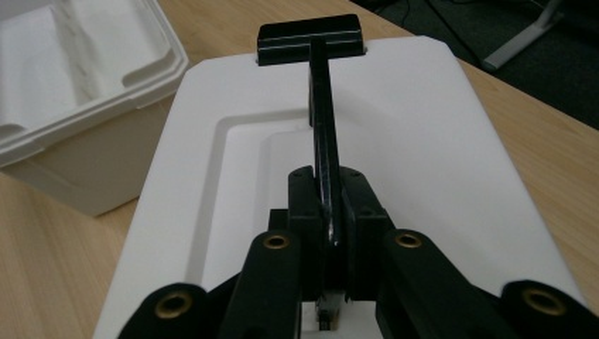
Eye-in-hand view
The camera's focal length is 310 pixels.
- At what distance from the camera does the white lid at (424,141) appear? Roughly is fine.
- Approx. 15 cm.
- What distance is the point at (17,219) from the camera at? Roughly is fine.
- Approx. 33 cm.
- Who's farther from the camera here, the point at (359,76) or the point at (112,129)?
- The point at (112,129).
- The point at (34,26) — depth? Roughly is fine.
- Approx. 28 cm.
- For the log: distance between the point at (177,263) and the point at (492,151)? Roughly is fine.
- Approx. 14 cm.
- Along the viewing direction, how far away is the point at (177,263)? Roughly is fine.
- Approx. 12 cm.
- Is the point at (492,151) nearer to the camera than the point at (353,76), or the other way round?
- The point at (492,151).
